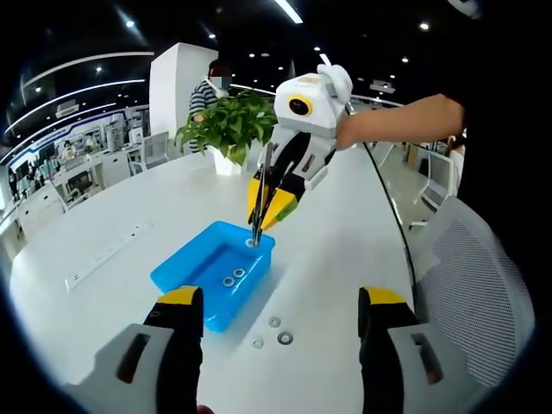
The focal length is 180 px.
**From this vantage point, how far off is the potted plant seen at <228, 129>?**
Approximately 57.3 cm

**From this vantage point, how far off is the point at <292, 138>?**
Approximately 21.6 cm

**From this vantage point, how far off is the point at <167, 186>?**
Approximately 60.8 cm

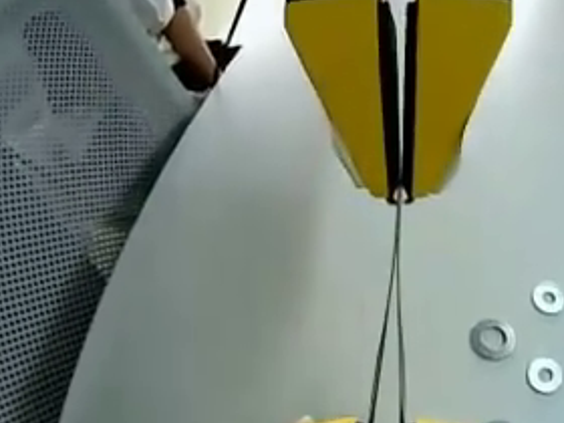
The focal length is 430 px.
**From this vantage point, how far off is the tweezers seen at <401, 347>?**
Approximately 16.2 cm

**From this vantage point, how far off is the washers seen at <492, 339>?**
Approximately 15.5 cm

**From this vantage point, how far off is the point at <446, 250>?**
Approximately 19.0 cm

